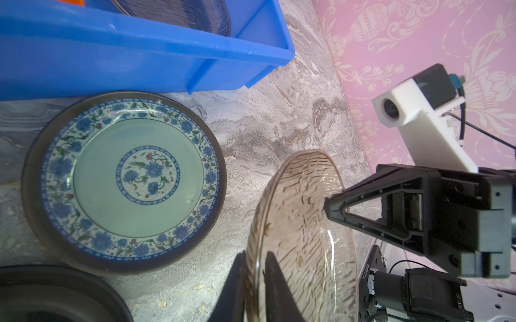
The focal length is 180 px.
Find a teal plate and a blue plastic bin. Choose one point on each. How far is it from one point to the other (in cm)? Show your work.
Teal plate: at (124, 178), depth ≈ 16.1 cm
Blue plastic bin: at (74, 50), depth ≈ 10.5 cm
Gap in the image plane ≈ 7.7 cm
Depth gap = 16.1 − 10.5 = 5.6 cm
Straight-line distance = √(gap in the image plane² + depth gap²) = √(7.7² + 5.6²) = 9.5 cm
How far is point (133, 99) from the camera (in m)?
0.17
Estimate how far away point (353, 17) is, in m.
0.55
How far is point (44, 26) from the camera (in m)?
0.08
